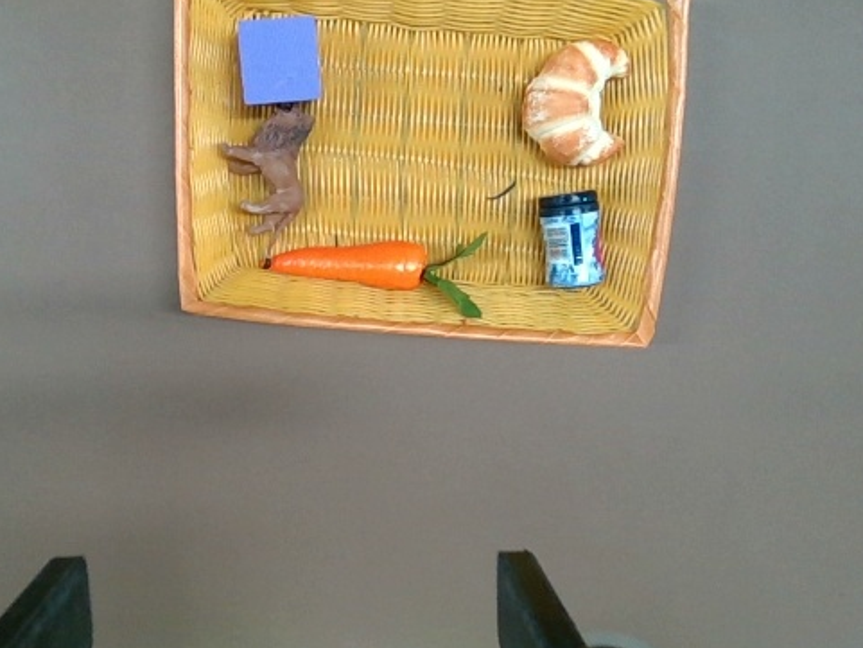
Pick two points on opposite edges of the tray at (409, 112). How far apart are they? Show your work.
Real span ~ 39.3 cm
Opposite edges: (177, 129), (677, 164)
Span in pixels = sqrt((677 - 177)**2 + (164 - 129)**2) = 501 px
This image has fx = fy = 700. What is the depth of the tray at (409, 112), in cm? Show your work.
Distance = focal length * real span / span in pixels = 700 * 39.3 / 501 = 54.9 cm
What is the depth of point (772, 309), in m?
0.624
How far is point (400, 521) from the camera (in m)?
0.662
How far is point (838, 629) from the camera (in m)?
0.679
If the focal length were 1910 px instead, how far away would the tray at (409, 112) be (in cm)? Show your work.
Distance = focal length * real span / span in pixels = 1910 * 39.3 / 501 = 149.8 cm
